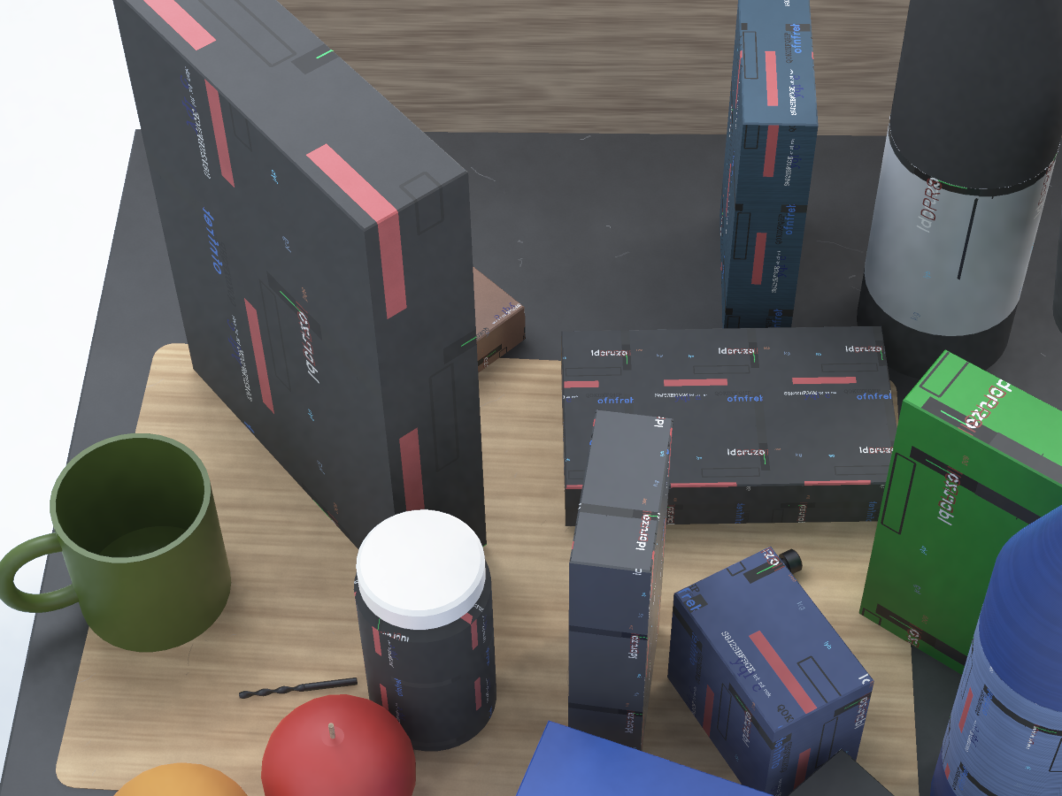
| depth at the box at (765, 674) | 958 millimetres |
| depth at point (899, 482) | 975 millimetres |
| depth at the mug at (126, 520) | 1096 millimetres |
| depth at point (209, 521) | 1025 millimetres |
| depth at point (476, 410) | 1009 millimetres |
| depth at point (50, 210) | 2165 millimetres |
